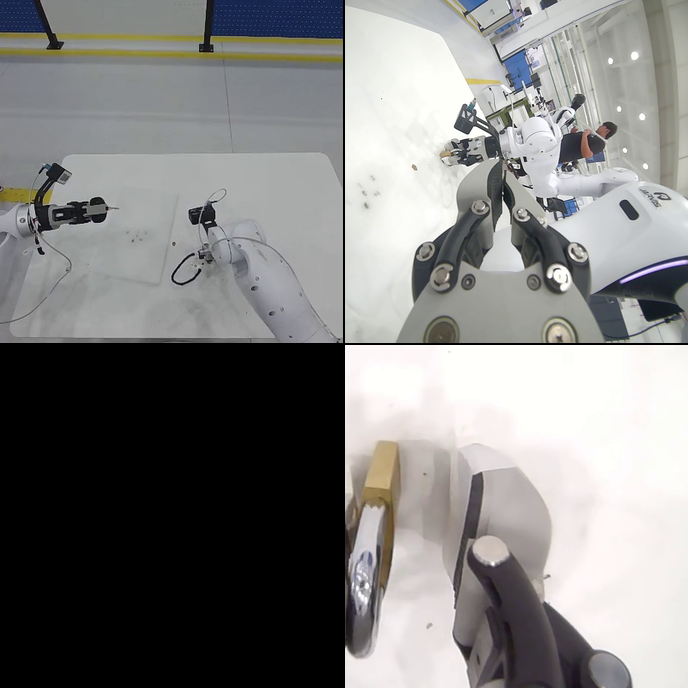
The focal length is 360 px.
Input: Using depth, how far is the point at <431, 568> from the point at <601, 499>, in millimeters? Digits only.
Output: 75
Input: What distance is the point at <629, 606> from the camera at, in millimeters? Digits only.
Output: 189
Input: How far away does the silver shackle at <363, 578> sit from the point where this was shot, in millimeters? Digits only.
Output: 78
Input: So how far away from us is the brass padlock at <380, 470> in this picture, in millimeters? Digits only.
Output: 102
